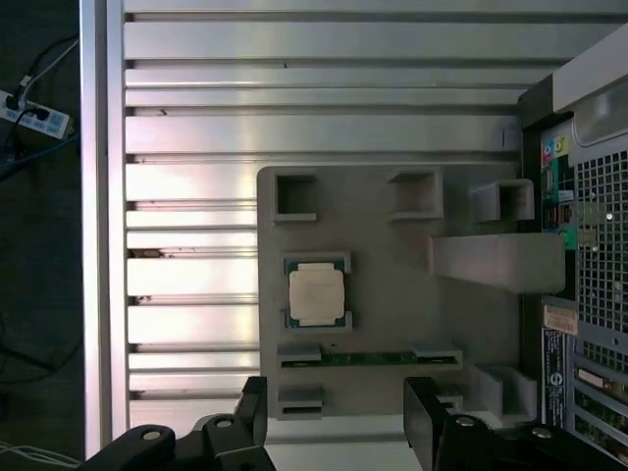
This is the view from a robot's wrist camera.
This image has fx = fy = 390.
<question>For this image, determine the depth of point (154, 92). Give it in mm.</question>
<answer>323</answer>
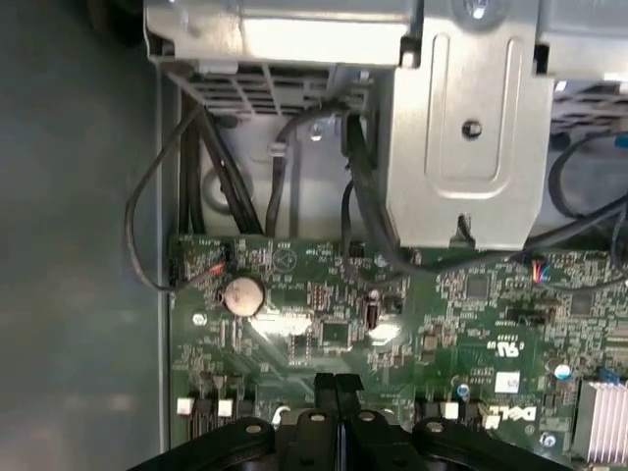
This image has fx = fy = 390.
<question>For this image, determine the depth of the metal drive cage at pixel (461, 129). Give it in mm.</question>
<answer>117</answer>
